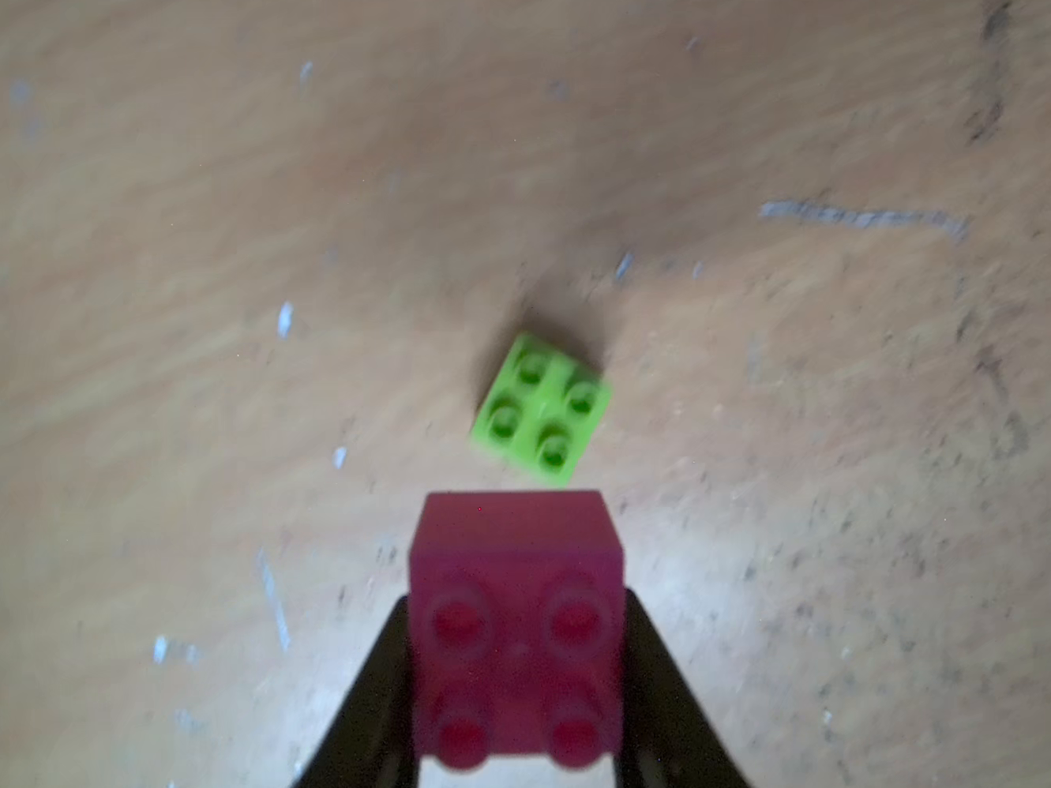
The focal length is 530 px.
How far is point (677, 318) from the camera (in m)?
0.171
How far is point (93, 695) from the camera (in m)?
0.179
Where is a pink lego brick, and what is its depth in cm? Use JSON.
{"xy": [518, 598], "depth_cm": 6.9}
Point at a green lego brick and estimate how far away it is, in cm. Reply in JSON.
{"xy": [545, 404], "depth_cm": 15.3}
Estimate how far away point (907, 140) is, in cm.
16.8
